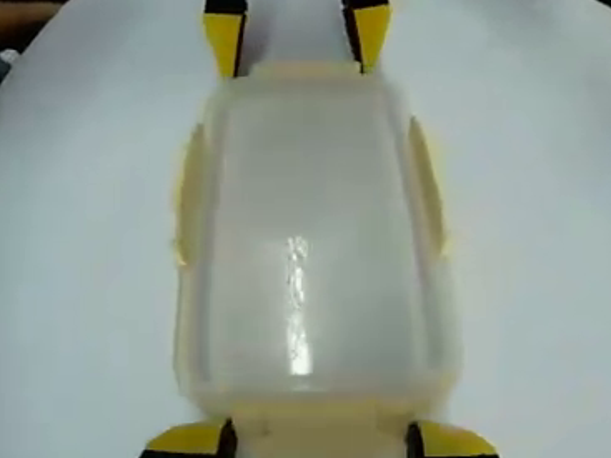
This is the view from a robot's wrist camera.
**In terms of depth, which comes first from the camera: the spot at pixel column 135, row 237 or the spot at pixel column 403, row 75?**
The spot at pixel column 135, row 237.

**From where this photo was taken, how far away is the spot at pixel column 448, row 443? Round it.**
8 cm.

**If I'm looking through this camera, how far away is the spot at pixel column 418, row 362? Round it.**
12 cm.

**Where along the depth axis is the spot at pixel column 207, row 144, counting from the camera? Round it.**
17 cm.

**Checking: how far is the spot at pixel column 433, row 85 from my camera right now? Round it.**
20 cm.

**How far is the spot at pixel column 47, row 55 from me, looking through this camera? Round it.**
25 cm.

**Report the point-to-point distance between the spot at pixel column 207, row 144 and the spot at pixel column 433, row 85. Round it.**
14 cm.

